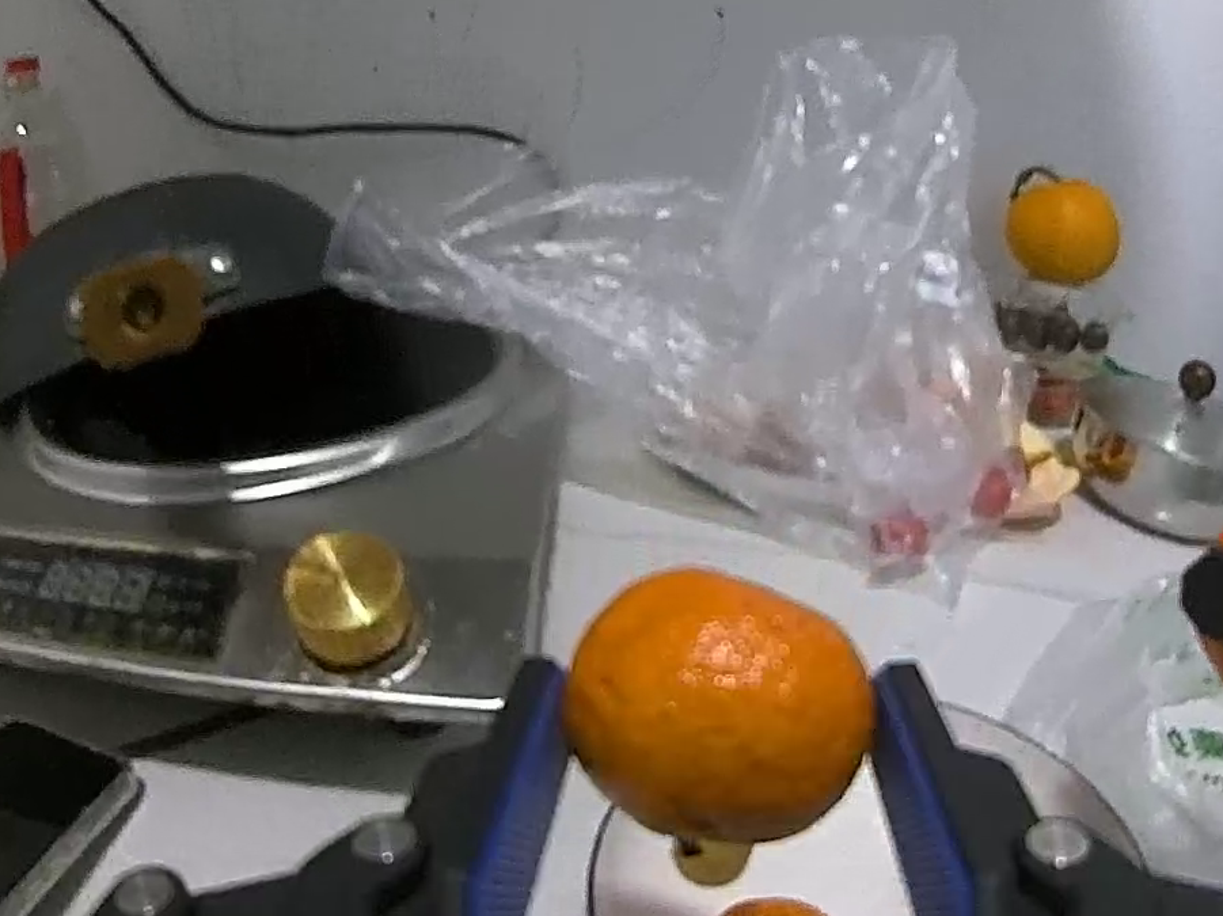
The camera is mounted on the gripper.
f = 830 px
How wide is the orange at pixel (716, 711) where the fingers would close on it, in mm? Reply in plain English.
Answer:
The true width of the orange at pixel (716, 711) is 42 mm.
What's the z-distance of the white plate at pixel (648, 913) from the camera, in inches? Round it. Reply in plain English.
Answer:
The white plate at pixel (648, 913) has a depth from the camera of 9 in.
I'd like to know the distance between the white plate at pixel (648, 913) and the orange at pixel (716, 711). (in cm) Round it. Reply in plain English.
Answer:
The distance from the white plate at pixel (648, 913) to the orange at pixel (716, 711) is 15 cm.
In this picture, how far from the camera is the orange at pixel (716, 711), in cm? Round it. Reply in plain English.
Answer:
The orange at pixel (716, 711) appears at a camera distance of 10 cm.
